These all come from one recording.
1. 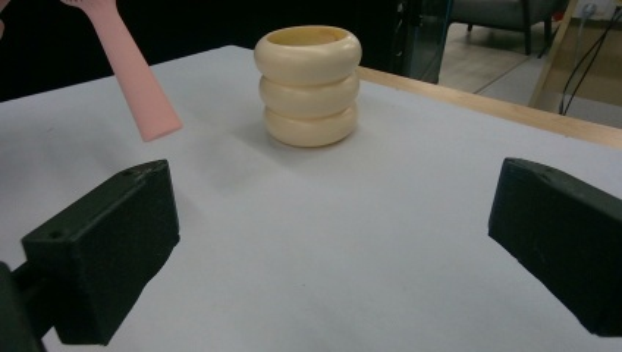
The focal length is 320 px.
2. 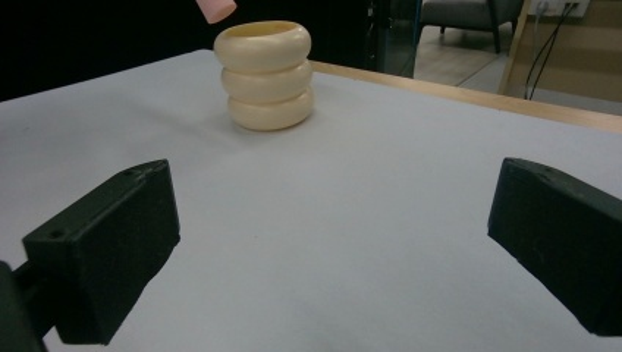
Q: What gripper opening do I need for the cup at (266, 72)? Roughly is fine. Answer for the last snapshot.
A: 4 inches.
